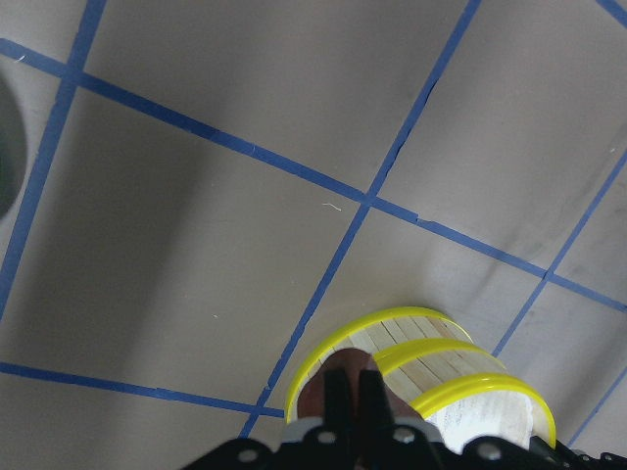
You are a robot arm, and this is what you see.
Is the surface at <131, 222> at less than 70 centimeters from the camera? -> Yes.
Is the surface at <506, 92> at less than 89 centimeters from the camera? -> Yes.
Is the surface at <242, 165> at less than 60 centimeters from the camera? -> Yes.
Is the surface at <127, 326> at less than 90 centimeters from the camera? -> Yes.
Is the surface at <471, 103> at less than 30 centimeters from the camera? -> No.
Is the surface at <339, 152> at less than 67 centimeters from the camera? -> Yes.
